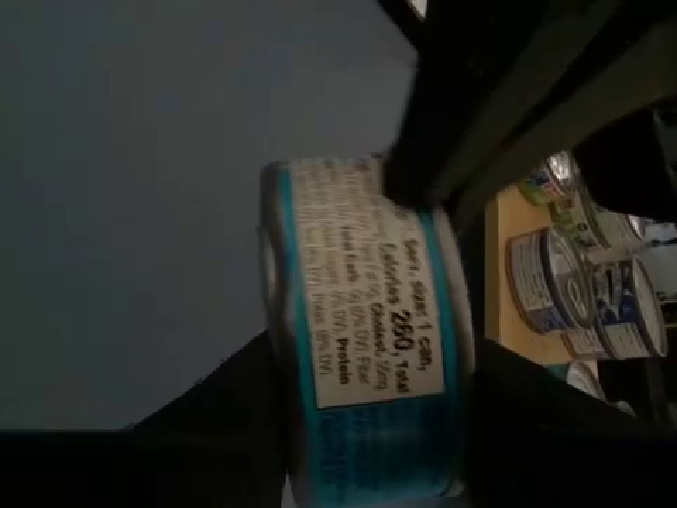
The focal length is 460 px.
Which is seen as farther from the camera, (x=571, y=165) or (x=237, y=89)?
(x=571, y=165)

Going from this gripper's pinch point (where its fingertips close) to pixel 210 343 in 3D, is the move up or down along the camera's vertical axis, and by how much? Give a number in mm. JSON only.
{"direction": "down", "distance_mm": 22}

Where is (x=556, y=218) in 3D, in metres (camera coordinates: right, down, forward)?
(0.223, -0.037, 0.480)

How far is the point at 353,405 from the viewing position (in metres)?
0.08

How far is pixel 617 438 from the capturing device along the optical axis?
0.05m

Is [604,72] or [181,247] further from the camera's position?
[181,247]

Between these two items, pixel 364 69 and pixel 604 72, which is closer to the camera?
pixel 604 72

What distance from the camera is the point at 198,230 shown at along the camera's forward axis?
0.22 meters

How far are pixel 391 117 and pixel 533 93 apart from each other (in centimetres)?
31.2

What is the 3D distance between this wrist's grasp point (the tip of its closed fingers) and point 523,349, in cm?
27.5

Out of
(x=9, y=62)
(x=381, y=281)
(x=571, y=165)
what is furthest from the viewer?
(x=571, y=165)

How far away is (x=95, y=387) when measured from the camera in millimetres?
166

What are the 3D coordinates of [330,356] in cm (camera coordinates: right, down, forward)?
(-0.1, 1.7, 7.7)

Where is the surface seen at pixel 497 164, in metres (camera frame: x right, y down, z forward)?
(0.029, -0.017, 0.086)

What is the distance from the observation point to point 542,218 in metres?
0.46

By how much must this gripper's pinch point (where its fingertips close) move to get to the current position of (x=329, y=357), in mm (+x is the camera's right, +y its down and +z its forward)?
(-7, -2, -33)

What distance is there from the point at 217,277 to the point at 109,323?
56mm

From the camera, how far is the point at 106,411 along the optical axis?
166mm

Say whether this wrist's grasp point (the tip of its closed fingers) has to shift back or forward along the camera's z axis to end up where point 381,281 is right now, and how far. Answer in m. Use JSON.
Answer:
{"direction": "back", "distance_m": 0.029}

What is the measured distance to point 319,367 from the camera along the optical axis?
0.08 metres

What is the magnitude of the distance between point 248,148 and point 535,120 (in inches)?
7.62

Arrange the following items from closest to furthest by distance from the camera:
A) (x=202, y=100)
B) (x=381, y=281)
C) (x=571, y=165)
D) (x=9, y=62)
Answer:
1. (x=381, y=281)
2. (x=9, y=62)
3. (x=202, y=100)
4. (x=571, y=165)

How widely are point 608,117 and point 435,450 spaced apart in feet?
0.24

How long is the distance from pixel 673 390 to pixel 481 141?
122.15 inches

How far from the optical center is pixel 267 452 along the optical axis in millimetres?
69

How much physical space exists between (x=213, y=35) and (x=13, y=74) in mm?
116

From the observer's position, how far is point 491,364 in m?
0.08
